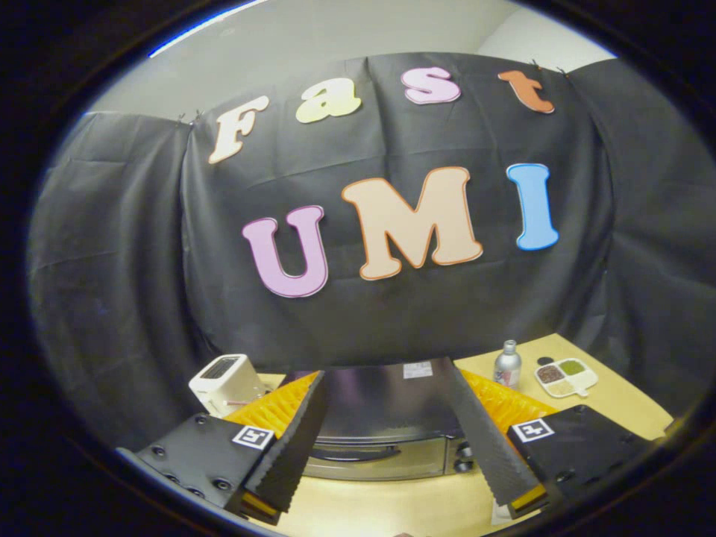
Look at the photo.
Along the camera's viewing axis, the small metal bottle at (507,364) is 40.2 centimetres out.
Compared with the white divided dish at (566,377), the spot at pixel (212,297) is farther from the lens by 45.4 centimetres.
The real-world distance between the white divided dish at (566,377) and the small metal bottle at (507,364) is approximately 23.5 centimetres.
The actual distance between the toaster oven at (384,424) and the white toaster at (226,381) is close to 44.0 centimetres.
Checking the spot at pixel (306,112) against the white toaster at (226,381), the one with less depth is the white toaster at (226,381).
